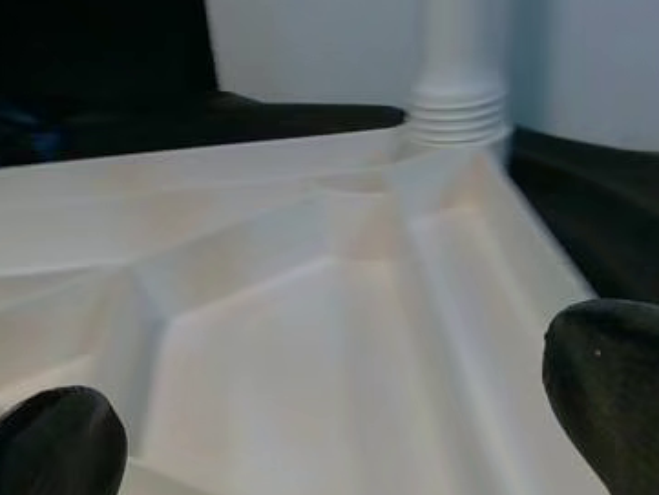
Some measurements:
* **depth of point (574, 435):** 10.1 cm
* **point (194, 344) distance from lens:** 32.4 cm
* **point (119, 274) depth value:** 34.8 cm
* **depth to point (643, 159):** 47.9 cm
